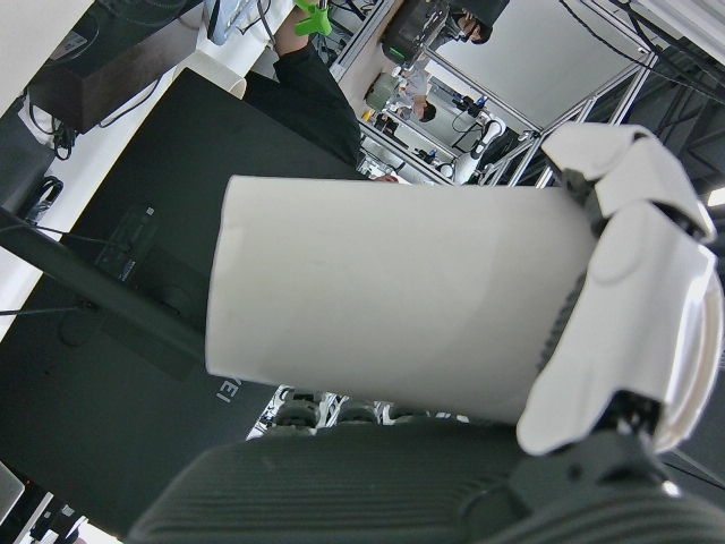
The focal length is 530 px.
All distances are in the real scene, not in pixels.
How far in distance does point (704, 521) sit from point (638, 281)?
3.4cm

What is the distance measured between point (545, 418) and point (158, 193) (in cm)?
62.8

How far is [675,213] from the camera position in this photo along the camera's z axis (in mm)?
88

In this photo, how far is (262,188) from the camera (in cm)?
12.8

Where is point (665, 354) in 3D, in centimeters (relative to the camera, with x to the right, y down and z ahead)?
(4.5, 1.2, 7.9)

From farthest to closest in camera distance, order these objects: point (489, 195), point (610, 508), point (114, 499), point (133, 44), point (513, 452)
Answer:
1. point (114, 499)
2. point (133, 44)
3. point (489, 195)
4. point (513, 452)
5. point (610, 508)

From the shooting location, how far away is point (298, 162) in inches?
25.15

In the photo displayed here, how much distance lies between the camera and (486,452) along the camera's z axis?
0.312ft

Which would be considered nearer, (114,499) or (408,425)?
(408,425)

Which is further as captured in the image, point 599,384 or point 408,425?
point 408,425

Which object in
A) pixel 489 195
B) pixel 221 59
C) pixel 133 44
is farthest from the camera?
pixel 221 59

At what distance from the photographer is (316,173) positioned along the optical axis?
63.6 centimetres

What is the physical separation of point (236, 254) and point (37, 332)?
628mm

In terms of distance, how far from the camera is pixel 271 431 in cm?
12.5

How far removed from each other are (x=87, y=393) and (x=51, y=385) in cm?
4.6

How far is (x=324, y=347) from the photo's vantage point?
118mm

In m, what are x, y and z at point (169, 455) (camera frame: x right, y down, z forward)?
(-0.231, 0.213, 0.623)

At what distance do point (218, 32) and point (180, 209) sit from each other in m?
0.36

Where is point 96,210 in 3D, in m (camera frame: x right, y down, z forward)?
(-0.322, -0.079, 0.633)

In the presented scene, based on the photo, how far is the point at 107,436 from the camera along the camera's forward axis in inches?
24.58

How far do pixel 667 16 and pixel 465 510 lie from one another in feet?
2.08

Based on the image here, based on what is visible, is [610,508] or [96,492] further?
[96,492]

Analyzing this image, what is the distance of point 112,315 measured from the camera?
2.055ft
